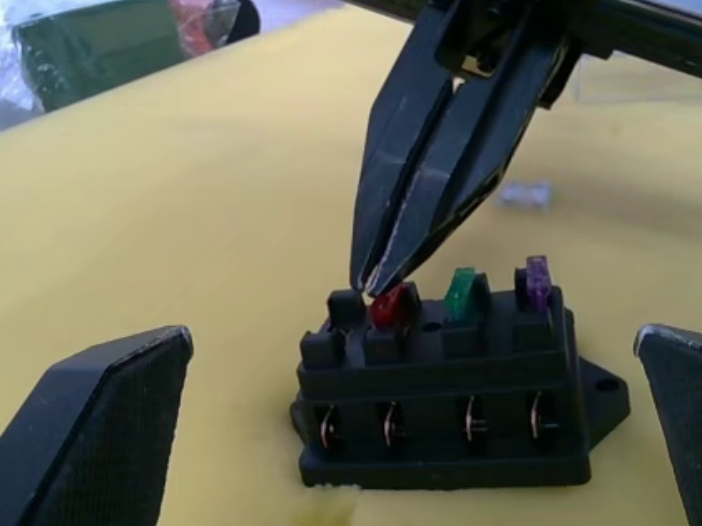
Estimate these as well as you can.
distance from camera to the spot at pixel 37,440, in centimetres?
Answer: Approx. 6.5cm.
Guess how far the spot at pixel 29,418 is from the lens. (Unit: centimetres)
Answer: Approx. 6.7cm.
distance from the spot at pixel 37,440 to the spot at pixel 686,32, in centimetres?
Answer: Approx. 15.2cm.
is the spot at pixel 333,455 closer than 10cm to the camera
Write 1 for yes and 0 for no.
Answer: 0
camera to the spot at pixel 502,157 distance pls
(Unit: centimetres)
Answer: Approx. 15.3cm.
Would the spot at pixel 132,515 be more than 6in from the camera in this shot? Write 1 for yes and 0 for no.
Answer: 0
